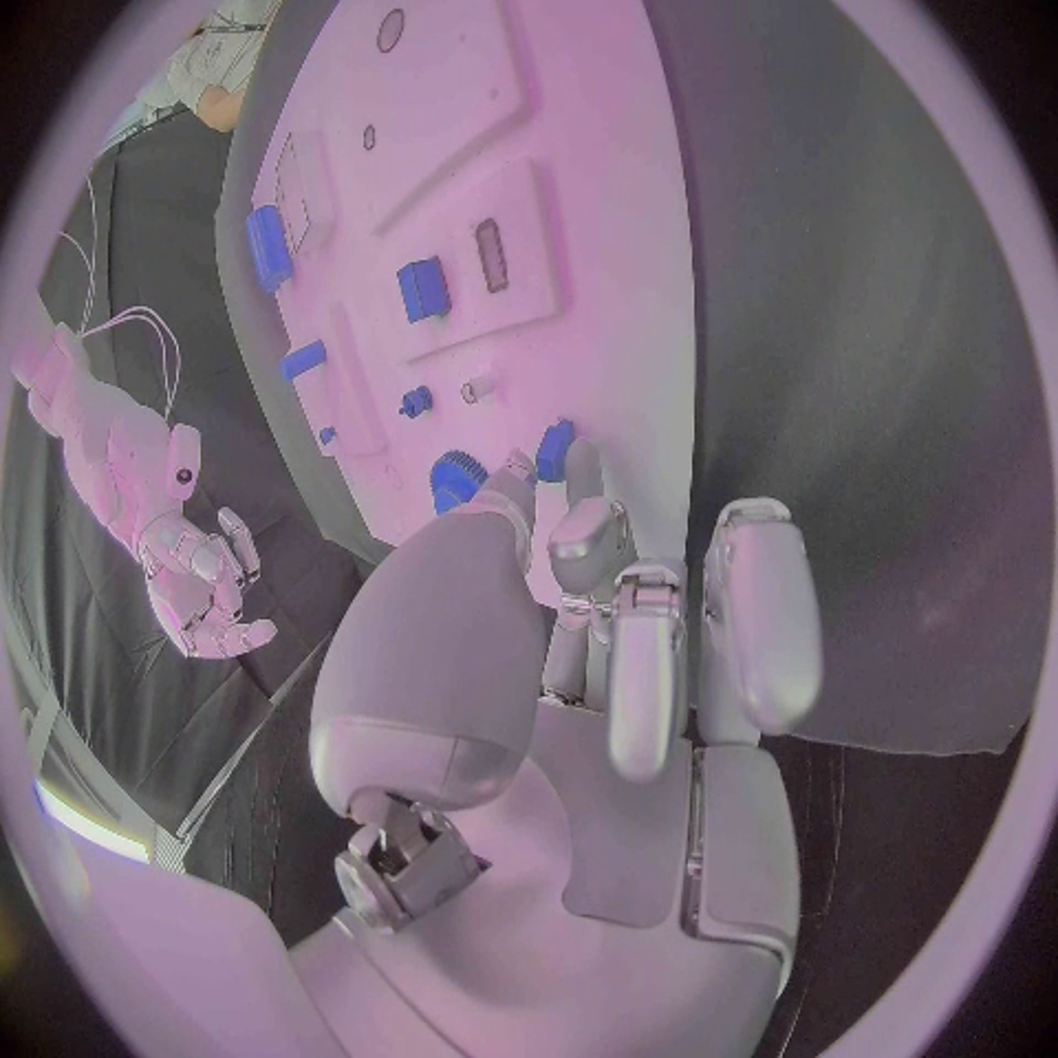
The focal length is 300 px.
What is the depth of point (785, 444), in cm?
9.0
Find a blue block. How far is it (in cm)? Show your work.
Location: (424, 287)
Edge pixels: (416, 264), (431, 317)
Span in the image = √((431 − 416)² + (317 − 264)²) = 55 px
Real span ≈ 2.2 cm
Depth = focal length × real span / span in the image = 300 × 2.2 / 55 = 12.0 cm
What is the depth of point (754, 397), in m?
0.09
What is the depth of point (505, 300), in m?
0.11
